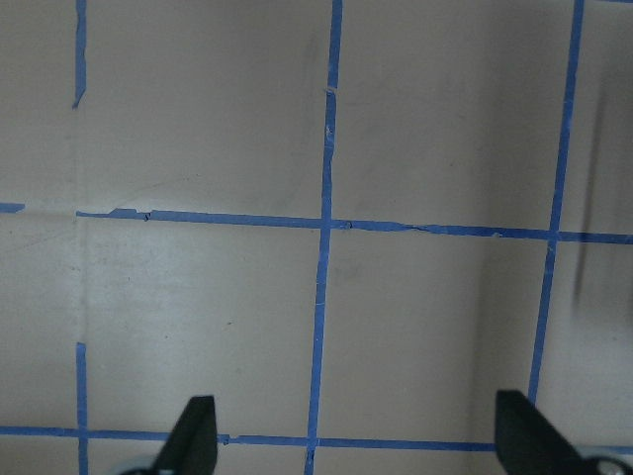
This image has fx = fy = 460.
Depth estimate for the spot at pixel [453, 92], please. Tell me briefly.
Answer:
The spot at pixel [453, 92] has a depth from the camera of 45.6 centimeters.
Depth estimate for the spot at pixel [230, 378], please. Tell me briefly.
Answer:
The spot at pixel [230, 378] has a depth from the camera of 48.8 centimeters.
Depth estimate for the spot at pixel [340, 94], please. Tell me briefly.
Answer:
The spot at pixel [340, 94] has a depth from the camera of 45.3 centimeters.
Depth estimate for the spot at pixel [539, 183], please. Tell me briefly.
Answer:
The spot at pixel [539, 183] has a depth from the camera of 47.1 centimeters.
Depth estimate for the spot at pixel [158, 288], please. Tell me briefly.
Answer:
The spot at pixel [158, 288] has a depth from the camera of 47.3 centimeters.
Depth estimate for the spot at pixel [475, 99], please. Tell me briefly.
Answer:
The spot at pixel [475, 99] has a depth from the camera of 45.8 centimeters.
